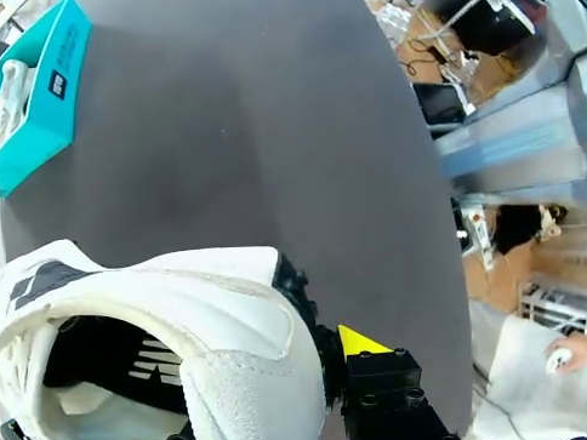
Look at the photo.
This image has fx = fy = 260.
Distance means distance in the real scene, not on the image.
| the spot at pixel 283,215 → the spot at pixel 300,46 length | 12.1 in |
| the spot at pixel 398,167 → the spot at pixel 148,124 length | 16.6 in |
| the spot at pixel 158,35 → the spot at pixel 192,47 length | 4.0 in |
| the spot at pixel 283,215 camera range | 14.6 in |
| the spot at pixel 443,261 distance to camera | 15.7 in |
